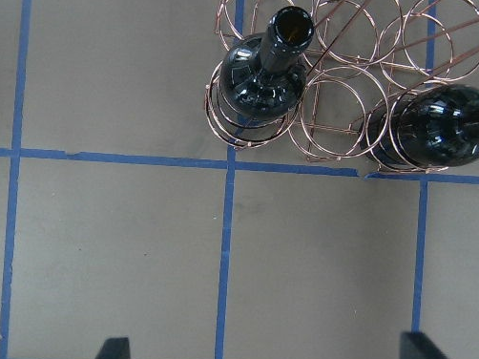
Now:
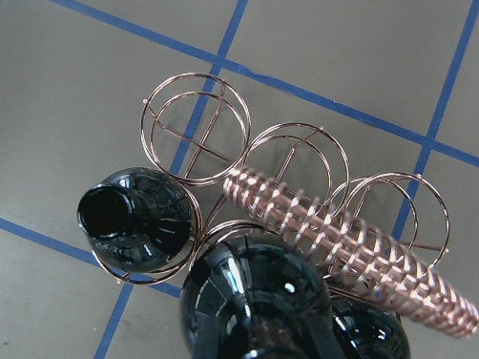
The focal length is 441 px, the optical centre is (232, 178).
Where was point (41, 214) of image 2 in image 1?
[137, 139]
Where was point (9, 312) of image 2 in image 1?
[139, 228]
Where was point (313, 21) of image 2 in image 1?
out of view
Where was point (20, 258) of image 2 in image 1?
[132, 181]
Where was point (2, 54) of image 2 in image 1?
[53, 12]
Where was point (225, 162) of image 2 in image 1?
hidden
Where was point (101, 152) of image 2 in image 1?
[170, 71]
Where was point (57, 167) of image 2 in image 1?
[137, 95]
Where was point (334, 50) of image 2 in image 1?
out of view
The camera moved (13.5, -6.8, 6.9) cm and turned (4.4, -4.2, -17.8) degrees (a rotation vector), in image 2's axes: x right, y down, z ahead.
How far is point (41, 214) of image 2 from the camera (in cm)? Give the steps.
Same point in image 1: (137, 139)
Lens distortion: small
With the camera's turn undone = (137, 139) rotated by (-4.4, 4.2, 17.8) degrees = (181, 151)
Shift in x = 181 - 41 = 140 px
Pixels from centre = 181 - 232 = -51 px
Depth = (focal length * move right - pixels from centre * move ahead) / shift = (441 * 13.5 - (-51) * 6.9) / 140 = (5953.5 - (-351.9)) / 140 = 6305.4 / 140 = 45.0 cm
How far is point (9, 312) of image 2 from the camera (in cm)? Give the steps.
Same point in image 1: (139, 228)
Lens distortion: small
With the camera's turn undone = (139, 228) rotated by (-4.4, 4.2, 17.8) degrees = (155, 235)
Shift in x = 155 - 9 = 146 px
Pixels from centre = 155 - 232 = -77 px
Depth = (focal length * move right - pixels from centre * move ahead) / shift = (441 * 13.5 - (-77) * 6.9) / 146 = (5953.5 - (-531.3)) / 146 = 6484.8 / 146 = 44.4 cm
